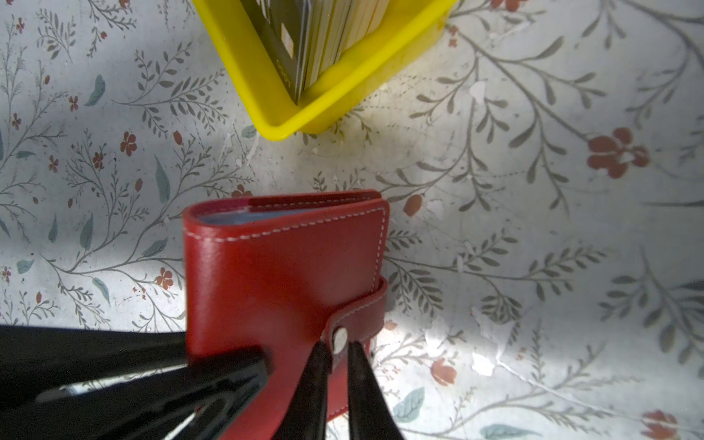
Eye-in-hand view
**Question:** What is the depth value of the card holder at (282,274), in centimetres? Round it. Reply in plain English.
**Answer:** The image puts the card holder at (282,274) at a depth of 8 centimetres.

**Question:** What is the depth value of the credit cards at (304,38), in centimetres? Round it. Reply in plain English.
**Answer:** The image puts the credit cards at (304,38) at a depth of 10 centimetres.

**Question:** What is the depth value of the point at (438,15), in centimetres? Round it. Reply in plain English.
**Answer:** The image puts the point at (438,15) at a depth of 8 centimetres.

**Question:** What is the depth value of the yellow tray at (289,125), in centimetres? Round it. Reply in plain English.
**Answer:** The image puts the yellow tray at (289,125) at a depth of 10 centimetres.

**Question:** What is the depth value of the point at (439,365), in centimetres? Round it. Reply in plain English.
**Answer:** The image puts the point at (439,365) at a depth of 12 centimetres.

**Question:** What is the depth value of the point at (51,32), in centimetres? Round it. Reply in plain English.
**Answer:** The image puts the point at (51,32) at a depth of 20 centimetres.

